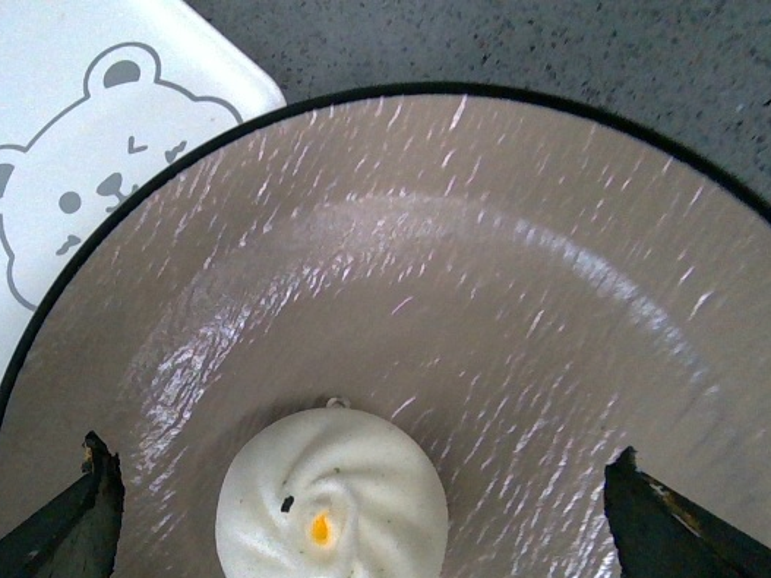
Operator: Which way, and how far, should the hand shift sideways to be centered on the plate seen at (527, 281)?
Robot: I need to move sideways to line up with the plate seen at (527, 281), and the move is 5.2 centimetres to the right.
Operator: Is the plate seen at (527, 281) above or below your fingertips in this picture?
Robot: The plate seen at (527, 281) appears above the fingertips in the picture.
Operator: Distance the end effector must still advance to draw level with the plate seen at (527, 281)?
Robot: Along the tool axis, the plate seen at (527, 281) sits beyond the tool tip by 7.1 centimetres.
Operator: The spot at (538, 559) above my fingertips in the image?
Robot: No.
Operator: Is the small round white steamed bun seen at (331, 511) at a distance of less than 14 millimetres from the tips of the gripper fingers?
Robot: no
